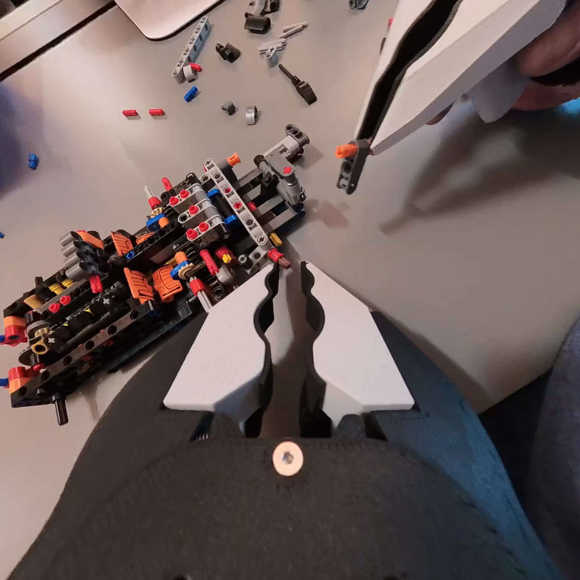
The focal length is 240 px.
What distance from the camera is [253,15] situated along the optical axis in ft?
0.798

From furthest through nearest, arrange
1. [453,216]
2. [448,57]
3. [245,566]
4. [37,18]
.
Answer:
[37,18]
[453,216]
[448,57]
[245,566]

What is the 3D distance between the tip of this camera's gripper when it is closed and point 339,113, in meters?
0.140

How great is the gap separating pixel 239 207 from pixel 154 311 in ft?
0.274

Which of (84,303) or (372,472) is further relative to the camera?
(84,303)

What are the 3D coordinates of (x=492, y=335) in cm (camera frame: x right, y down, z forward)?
(10.8, 2.4, 13.1)

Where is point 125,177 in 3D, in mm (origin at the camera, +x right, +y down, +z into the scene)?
(-151, -103, 223)

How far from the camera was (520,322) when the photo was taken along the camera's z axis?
0.130 meters

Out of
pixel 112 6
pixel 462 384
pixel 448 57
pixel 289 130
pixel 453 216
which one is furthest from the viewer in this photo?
pixel 112 6

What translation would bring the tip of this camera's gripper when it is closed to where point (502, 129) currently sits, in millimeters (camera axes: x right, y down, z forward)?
(143, -93, 12)

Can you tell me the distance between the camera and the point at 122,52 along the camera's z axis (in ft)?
0.938

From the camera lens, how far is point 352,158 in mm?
111

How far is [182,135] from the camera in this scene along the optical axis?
225 millimetres

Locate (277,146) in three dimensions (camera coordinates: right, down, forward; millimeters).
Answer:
(-9, -102, 174)

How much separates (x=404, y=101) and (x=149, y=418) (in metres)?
0.137

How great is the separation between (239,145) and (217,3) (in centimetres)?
21.8

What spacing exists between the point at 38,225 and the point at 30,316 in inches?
4.53

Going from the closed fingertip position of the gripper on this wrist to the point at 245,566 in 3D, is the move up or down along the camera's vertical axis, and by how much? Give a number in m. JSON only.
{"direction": "down", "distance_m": 0.058}

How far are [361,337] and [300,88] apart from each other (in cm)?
22.2

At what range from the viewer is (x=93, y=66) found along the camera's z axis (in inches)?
11.40

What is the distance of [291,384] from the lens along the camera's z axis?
0.470ft

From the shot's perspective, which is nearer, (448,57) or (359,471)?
(359,471)

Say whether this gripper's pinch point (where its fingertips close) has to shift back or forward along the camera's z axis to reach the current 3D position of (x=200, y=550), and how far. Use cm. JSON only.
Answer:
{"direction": "back", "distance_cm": 11.3}

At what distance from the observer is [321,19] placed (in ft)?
0.767

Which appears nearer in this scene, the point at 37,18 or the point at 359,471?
the point at 359,471

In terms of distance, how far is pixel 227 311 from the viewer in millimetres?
94

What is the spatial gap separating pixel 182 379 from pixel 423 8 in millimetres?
159
